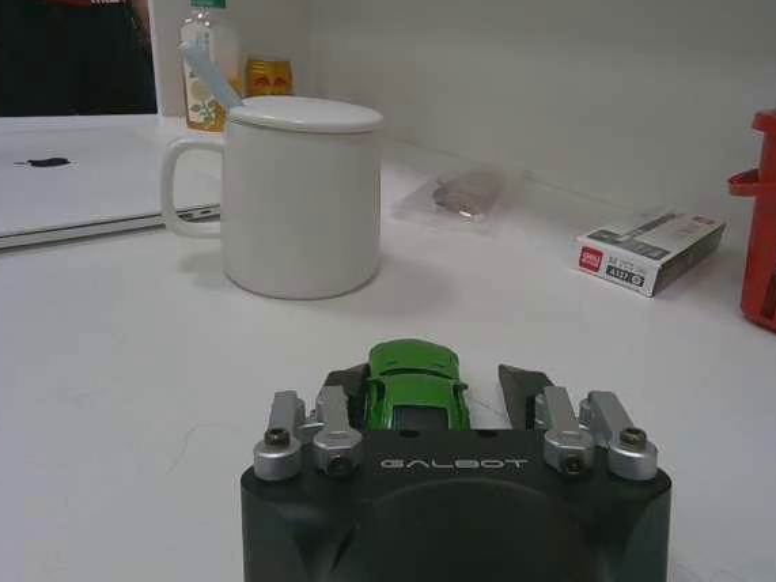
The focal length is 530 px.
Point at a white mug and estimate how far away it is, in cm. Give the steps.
Pixel: (299, 222)
Endpoints: (160, 195), (378, 199)
Apparent size = √((378 - 160)² + (199 - 195)²) = 218 px
Real size ≈ 11.5 cm
Distance = focal length × real size / apparent size = 530 × 11.5 / 218 = 28.0 cm
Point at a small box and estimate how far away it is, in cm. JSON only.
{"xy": [647, 250], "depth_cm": 34.3}
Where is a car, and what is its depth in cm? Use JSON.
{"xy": [417, 386], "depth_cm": 19.5}
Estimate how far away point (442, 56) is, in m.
0.656
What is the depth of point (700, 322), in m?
0.306
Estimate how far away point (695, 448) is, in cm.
20.6
